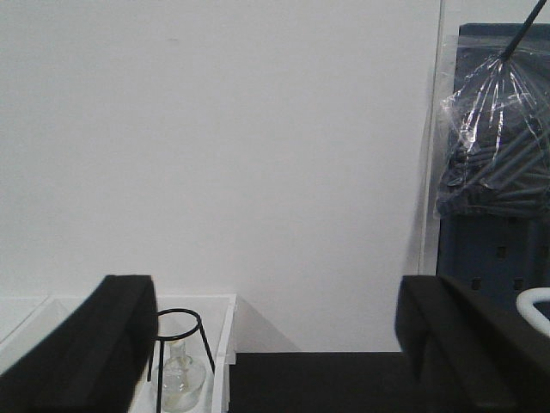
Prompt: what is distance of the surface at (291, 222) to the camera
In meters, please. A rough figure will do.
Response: Approximately 0.71 meters.

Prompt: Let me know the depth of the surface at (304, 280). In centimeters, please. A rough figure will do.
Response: About 73 centimeters.

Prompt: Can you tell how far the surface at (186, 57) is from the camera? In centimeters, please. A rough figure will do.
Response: Its depth is about 65 centimeters.

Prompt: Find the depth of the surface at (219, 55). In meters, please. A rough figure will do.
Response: Roughly 0.65 meters.

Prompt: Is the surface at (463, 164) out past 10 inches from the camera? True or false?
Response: True

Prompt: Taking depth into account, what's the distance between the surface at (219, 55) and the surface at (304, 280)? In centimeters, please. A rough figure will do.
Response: Just about 40 centimeters.

